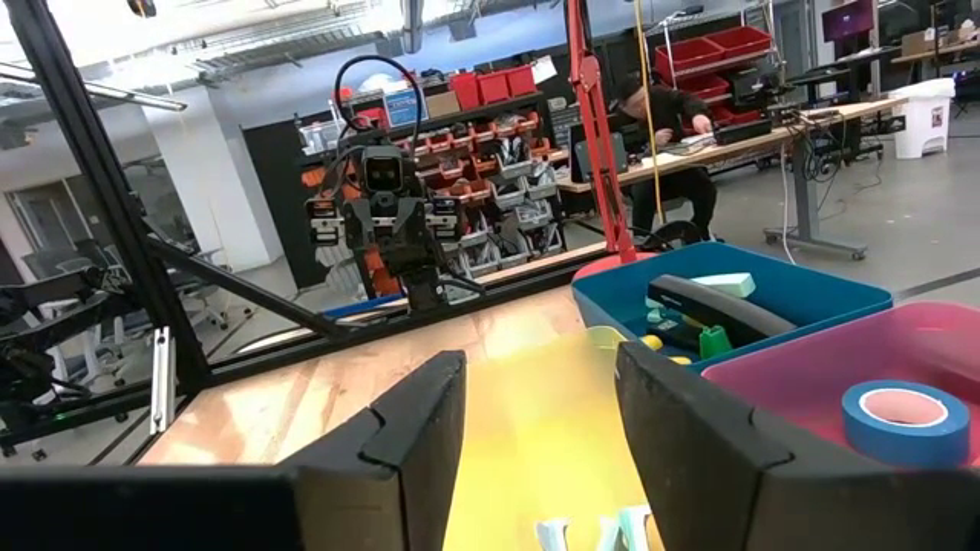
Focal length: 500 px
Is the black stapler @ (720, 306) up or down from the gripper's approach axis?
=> You'd move down.
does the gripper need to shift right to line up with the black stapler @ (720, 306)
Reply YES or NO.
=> YES
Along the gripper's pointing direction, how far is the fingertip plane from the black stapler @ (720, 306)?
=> That'd be 31.7 cm.
